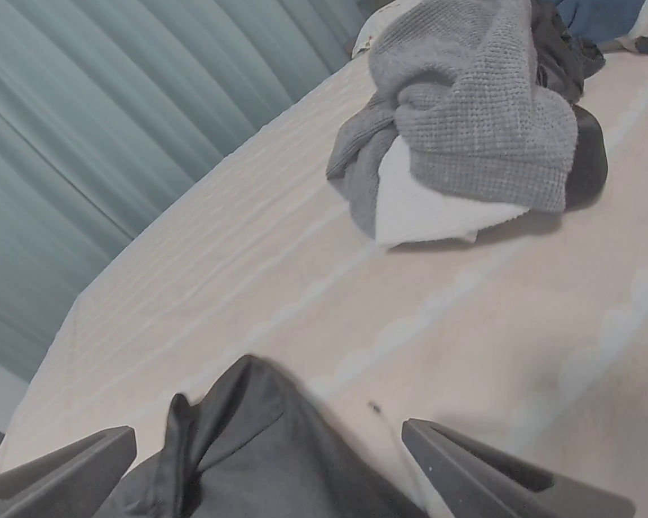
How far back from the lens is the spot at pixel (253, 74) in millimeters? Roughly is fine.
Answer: 1108 mm
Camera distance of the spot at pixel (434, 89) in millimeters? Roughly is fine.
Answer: 157 mm
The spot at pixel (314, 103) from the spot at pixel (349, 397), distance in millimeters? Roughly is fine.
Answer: 773 mm
